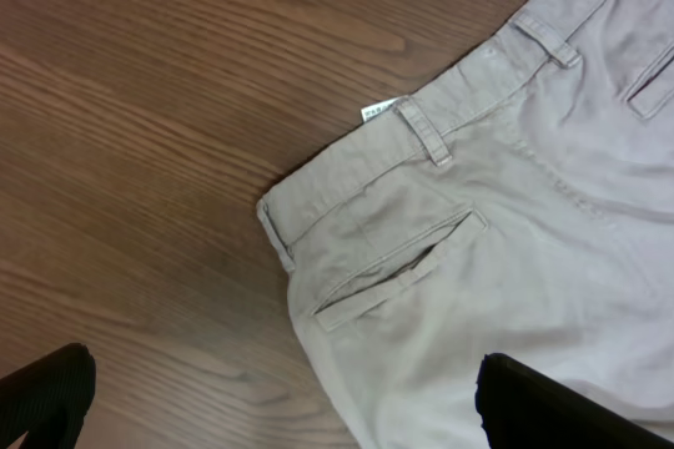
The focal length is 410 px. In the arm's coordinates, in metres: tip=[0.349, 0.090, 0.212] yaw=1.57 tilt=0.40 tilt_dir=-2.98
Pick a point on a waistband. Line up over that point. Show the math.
Waistband: pixel (463, 94)
Spot straight below the gripper: (306, 252)
Offset right in the image: about 0.114 m
Offset up in the image: about 0.119 m
Image right, in the arm's axes = (cos(yaw), sin(yaw)) = (cos(1.57), sin(1.57)) = (0.001, 1.000)
Image up, in the arm's axes = (-sin(yaw), cos(yaw)) = (-1.000, 0.001)
Move = offset right * image right + offset up * image up = 0.114 * (0.001, 1.000) + 0.119 * (-1.000, 0.001) = (-0.119, 0.114) m
Target = tip + move = (0.349, 0.090) + (-0.119, 0.114) = (0.230, 0.204) m
Distance to move = sqrt((-0.119)^2 + 0.114^2) = 0.165 m
Lined up before the move (within 0.02 m)? 0.165 >= 0.02, so no
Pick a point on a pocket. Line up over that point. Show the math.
Pocket: pixel (452, 235)
Spot straight below the gripper: (306, 252)
Offset right in the image: about 0.109 m
Offset up in the image: about 0.015 m
Image right, in the arm's axes = (cos(yaw), sin(yaw)) = (cos(1.57), sin(1.57)) = (0.001, 1.000)
Image up, in the arm's axes = (-sin(yaw), cos(yaw)) = (-1.000, 0.001)
Move = offset right * image right + offset up * image up = 0.109 * (0.001, 1.000) + 0.015 * (-1.000, 0.001) = (-0.015, 0.109) m
Target = tip + move = (0.349, 0.090) + (-0.015, 0.109) = (0.334, 0.199) m
Distance to move = sqrt((-0.015)^2 + 0.109^2) = 0.110 m
Lined up before the move (within 0.02 m)? 0.110 >= 0.02, so no
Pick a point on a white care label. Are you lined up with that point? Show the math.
White care label: pixel (375, 110)
Spot straight below the gripper: (306, 252)
Offset right in the image: about 0.050 m
Offset up in the image: about 0.108 m
Image right, in the arm's axes = (cos(yaw), sin(yaw)) = (cos(1.57), sin(1.57)) = (0.001, 1.000)
Image up, in the arm's axes = (-sin(yaw), cos(yaw)) = (-1.000, 0.001)
Move = offset right * image right + offset up * image up = 0.050 * (0.001, 1.000) + 0.108 * (-1.000, 0.001) = (-0.108, 0.050) m
Target = tip + move = (0.349, 0.090) + (-0.108, 0.050) = (0.241, 0.140) m
Distance to move = sqrt((-0.108)^2 + 0.050^2) = 0.119 m
Lined up (within 0.02 m)? 0.119 >= 0.02, so no
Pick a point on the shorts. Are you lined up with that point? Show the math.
Shorts: pixel (477, 228)
Spot straight below the gripper: (306, 252)
Offset right in the image: about 0.128 m
Offset up in the image: about 0.020 m
Image right, in the arm's axes = (cos(yaw), sin(yaw)) = (cos(1.57), sin(1.57)) = (0.001, 1.000)
Image up, in the arm's axes = (-sin(yaw), cos(yaw)) = (-1.000, 0.001)
Move = offset right * image right + offset up * image up = 0.128 * (0.001, 1.000) + 0.020 * (-1.000, 0.001) = (-0.020, 0.128) m
Target = tip + move = (0.349, 0.090) + (-0.020, 0.128) = (0.329, 0.218) m
Distance to move = sqrt((-0.020)^2 + 0.128^2) = 0.130 m
Lined up (within 0.02 m)? 0.130 >= 0.02, so no
